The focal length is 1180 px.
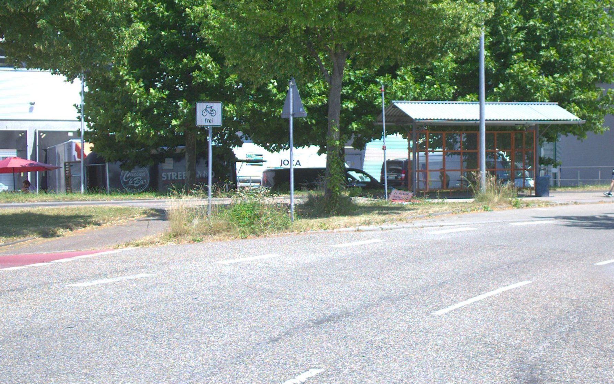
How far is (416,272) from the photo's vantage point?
15.7 metres

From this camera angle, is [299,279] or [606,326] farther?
[299,279]

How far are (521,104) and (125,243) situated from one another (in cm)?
1724

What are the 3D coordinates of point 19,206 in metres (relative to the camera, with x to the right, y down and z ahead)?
(-7.40, 0.37, 30.45)

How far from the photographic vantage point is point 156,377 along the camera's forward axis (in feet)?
27.5

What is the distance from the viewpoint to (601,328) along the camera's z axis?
11205 mm

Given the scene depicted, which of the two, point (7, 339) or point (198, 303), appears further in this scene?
point (198, 303)

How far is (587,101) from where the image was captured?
123ft

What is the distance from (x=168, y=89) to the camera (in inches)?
1313

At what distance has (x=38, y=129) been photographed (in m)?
59.5

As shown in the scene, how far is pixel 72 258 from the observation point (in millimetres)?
18409

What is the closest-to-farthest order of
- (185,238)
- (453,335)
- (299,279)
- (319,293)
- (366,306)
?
(453,335) < (366,306) < (319,293) < (299,279) < (185,238)

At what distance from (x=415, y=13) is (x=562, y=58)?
500 inches

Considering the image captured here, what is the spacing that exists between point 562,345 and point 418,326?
4.80 ft

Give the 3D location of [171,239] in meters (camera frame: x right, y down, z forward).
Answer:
(-2.37, 0.83, 20.72)

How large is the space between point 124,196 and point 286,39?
10067mm

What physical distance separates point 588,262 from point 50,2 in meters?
10.2

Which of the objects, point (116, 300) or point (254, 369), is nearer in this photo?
point (254, 369)

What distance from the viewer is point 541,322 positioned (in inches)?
453

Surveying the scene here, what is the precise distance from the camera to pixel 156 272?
50.5ft

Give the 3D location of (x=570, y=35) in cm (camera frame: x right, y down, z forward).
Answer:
(847, -500, 3809)

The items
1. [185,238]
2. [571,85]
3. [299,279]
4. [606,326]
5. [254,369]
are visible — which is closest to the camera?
[254,369]

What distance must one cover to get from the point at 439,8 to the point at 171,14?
429 inches
